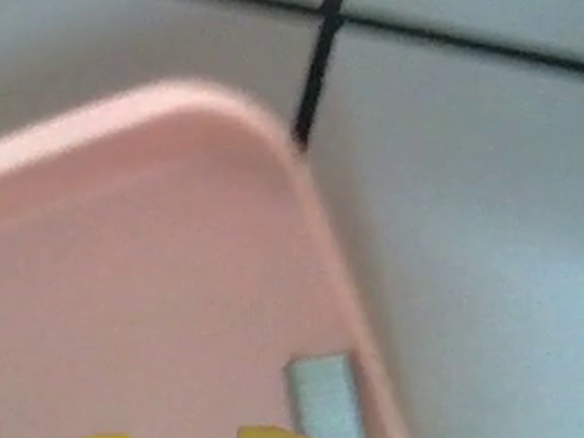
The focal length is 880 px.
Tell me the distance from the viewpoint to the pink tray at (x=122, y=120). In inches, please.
5.6
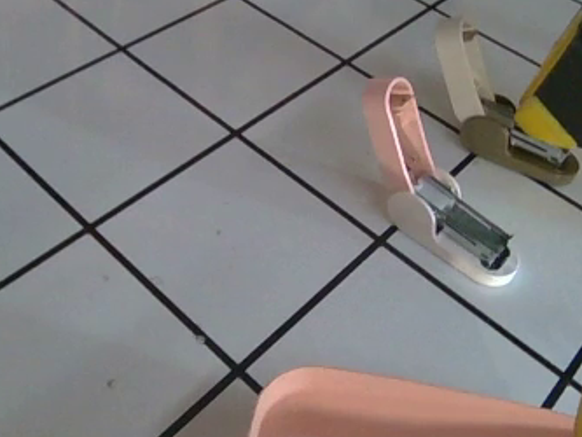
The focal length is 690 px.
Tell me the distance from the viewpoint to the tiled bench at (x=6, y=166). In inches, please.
13.5
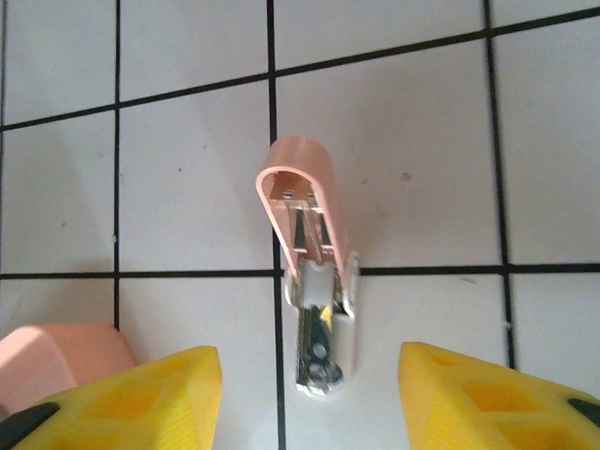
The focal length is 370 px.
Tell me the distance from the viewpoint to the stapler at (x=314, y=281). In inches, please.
5.9
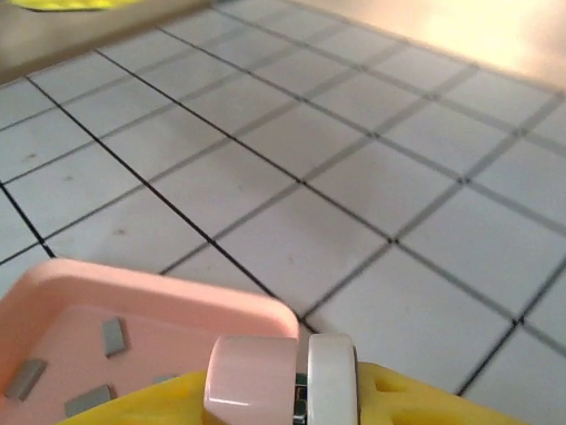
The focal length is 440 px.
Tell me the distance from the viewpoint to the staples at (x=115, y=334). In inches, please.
11.1
